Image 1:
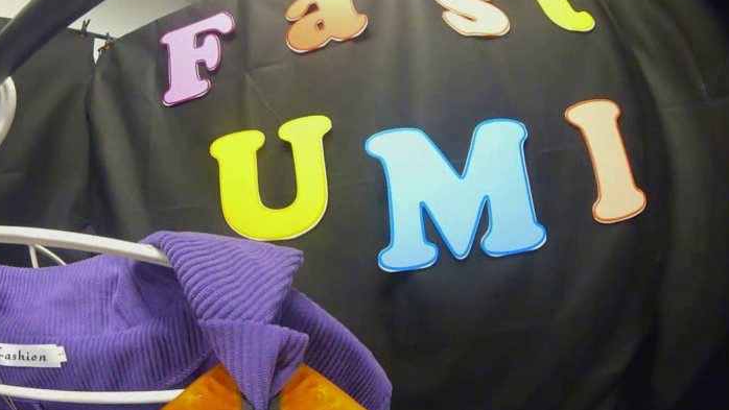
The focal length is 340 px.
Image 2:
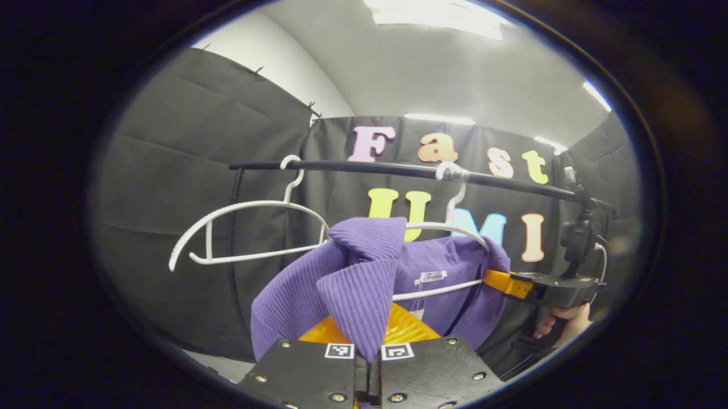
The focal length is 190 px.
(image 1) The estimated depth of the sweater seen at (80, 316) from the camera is 0.126 m.
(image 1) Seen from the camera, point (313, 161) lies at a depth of 0.858 m.
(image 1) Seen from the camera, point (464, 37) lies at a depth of 0.801 m.
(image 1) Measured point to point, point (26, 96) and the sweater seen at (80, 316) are 1.241 m apart.
